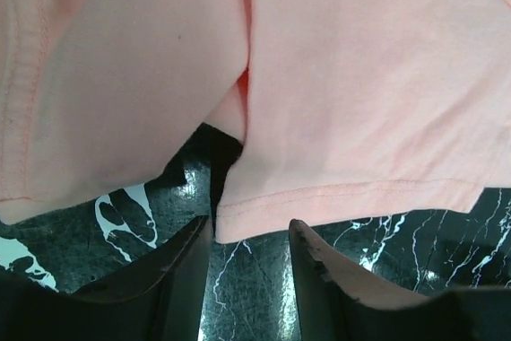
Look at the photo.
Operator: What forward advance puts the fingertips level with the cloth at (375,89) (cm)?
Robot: 6.1 cm
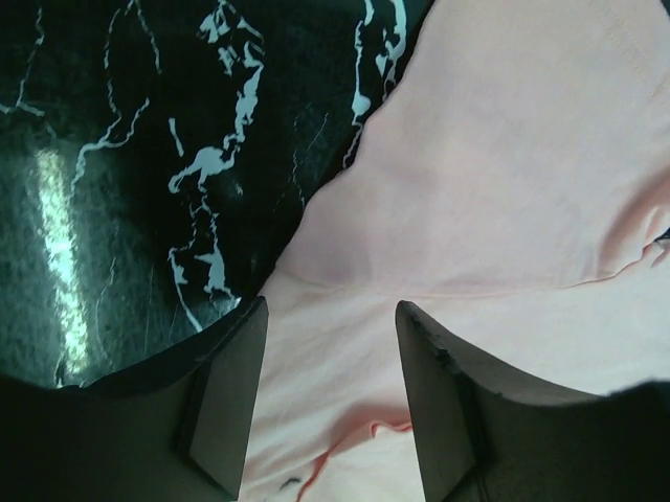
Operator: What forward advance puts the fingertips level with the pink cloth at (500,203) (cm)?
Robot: 5.9 cm
